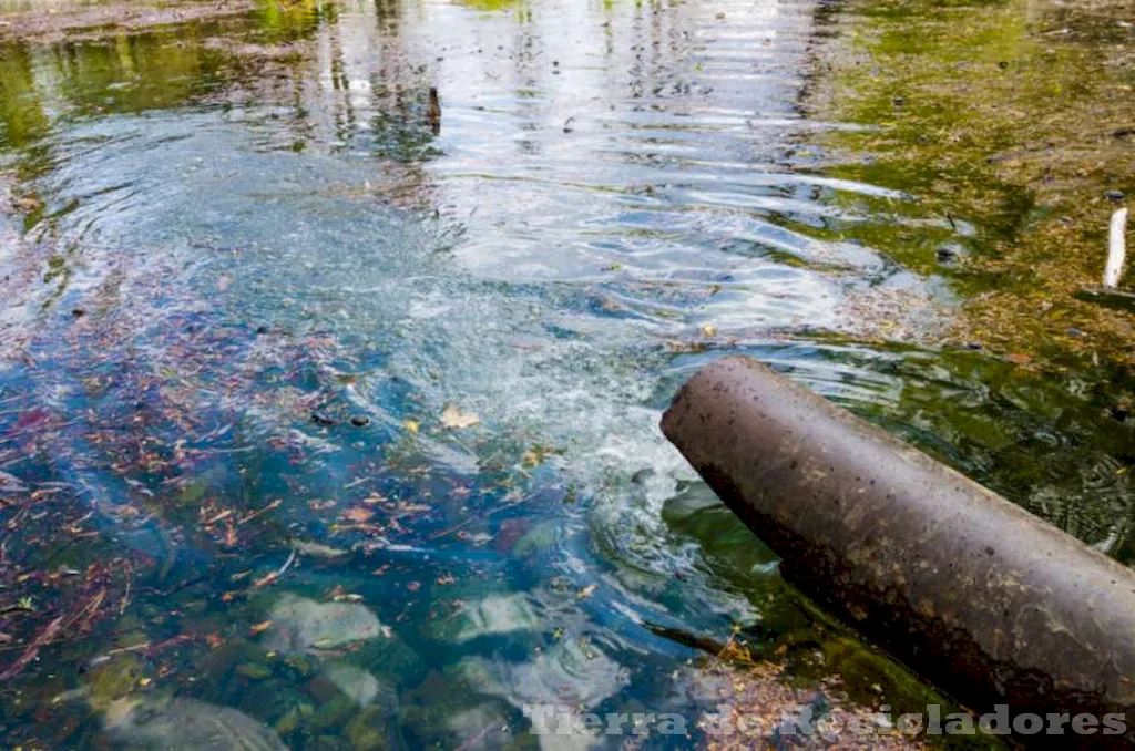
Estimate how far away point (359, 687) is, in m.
2.979
